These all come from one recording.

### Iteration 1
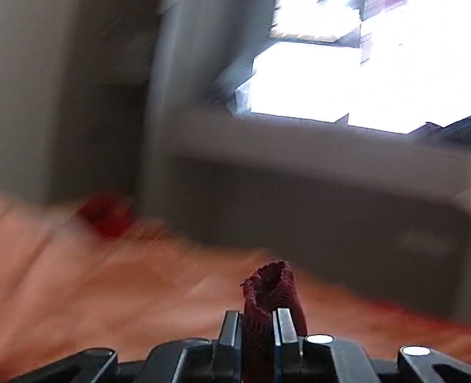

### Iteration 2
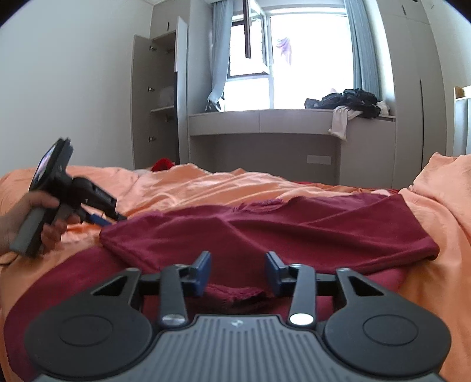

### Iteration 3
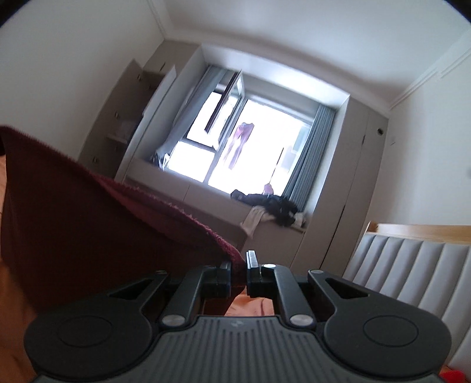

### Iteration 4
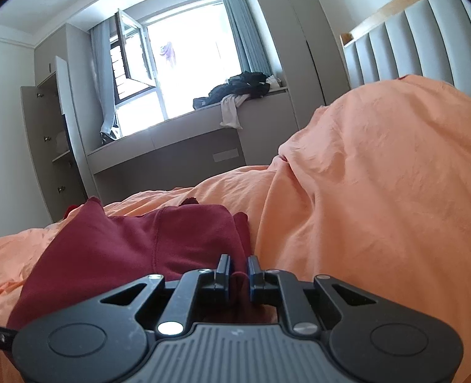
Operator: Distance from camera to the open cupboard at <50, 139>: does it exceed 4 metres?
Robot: No.
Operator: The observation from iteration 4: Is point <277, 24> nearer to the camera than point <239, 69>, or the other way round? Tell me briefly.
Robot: Point <277, 24>, by the look of it.
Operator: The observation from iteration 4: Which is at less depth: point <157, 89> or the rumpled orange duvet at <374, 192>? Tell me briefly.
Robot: Looks like the rumpled orange duvet at <374, 192>.
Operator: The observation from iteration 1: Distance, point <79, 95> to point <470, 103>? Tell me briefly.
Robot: My estimate is 2.00 metres.
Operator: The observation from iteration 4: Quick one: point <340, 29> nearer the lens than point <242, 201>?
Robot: No.
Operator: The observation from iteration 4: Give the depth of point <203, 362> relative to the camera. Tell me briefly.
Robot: 0.04 metres or so.
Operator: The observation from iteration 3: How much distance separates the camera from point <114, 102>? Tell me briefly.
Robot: Somewhere near 1.95 metres.
